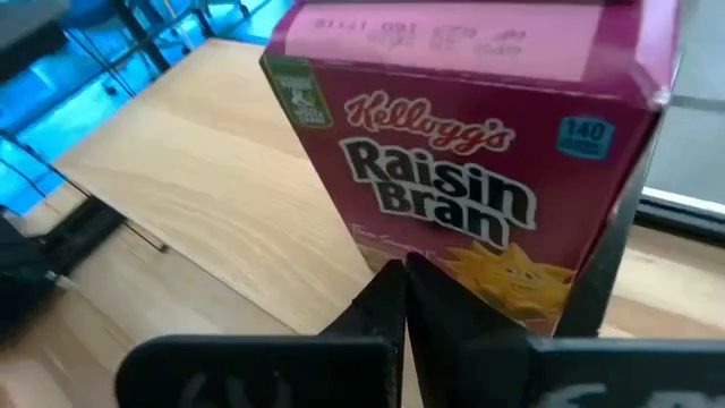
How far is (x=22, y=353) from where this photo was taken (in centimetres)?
38.2

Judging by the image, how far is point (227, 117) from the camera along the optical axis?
29.1 cm

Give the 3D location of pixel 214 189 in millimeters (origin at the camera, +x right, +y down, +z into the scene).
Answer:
(-103, -9, 241)

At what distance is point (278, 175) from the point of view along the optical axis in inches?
9.22

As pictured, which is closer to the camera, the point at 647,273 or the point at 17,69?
the point at 647,273

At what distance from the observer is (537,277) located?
0.300 feet

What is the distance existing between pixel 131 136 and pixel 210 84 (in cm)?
8.0

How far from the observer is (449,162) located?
0.08 metres

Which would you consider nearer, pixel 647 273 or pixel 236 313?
pixel 647 273

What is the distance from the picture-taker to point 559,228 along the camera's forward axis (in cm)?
7.5

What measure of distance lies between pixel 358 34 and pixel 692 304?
0.32 metres

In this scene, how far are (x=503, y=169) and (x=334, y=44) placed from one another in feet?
0.13

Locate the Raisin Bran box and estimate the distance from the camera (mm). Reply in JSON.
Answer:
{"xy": [465, 193], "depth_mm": 81}

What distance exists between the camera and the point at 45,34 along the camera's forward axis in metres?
0.69

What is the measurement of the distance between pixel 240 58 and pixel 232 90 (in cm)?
5.5

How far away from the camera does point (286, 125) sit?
0.869 ft

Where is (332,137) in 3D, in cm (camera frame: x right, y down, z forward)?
(-0.9, -1.6, 8.9)

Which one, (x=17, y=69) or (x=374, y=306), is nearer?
(x=374, y=306)
